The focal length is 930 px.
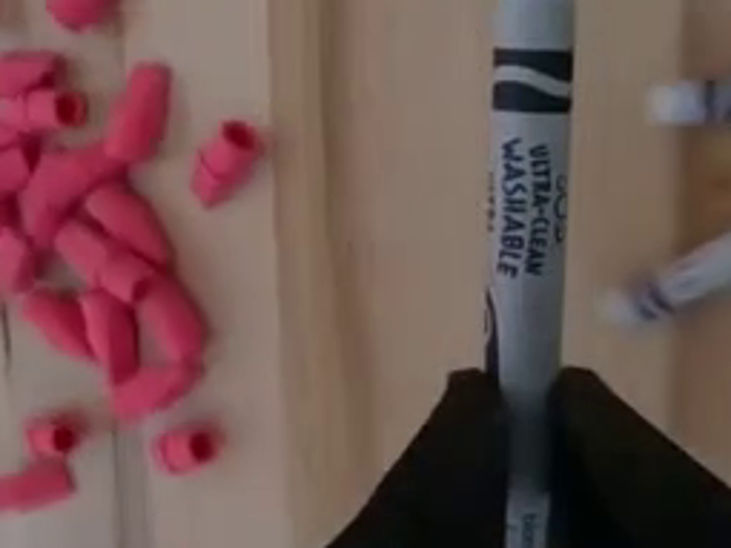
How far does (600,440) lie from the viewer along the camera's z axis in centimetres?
8.4

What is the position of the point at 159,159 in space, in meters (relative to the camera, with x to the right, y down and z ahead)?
(-0.051, -0.028, 0.234)

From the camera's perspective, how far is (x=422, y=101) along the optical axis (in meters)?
0.201

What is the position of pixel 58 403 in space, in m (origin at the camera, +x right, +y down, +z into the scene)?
(-0.085, 0.036, 0.266)

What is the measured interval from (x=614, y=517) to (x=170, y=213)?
0.599 feet

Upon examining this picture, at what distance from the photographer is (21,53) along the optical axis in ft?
0.799

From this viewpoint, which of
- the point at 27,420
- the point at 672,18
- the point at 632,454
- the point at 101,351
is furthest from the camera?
the point at 27,420

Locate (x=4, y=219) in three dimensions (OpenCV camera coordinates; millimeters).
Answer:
(-94, -14, 249)

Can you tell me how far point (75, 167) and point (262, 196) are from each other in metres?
0.049

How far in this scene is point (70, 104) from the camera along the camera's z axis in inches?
9.35

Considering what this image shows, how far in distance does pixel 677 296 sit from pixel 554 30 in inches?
4.00

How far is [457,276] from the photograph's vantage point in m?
0.205

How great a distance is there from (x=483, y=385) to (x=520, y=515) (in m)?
0.014

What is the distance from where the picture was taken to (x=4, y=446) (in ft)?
0.916

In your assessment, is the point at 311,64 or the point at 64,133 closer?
the point at 311,64

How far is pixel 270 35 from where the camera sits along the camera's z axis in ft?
0.703

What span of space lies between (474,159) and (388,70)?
2.8 cm

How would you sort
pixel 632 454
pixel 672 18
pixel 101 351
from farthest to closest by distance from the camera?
pixel 101 351, pixel 672 18, pixel 632 454

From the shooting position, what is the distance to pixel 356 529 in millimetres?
69

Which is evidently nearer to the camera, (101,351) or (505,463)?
(505,463)

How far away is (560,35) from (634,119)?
9.6 cm

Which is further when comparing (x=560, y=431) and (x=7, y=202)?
(x=7, y=202)

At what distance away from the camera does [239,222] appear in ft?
0.747
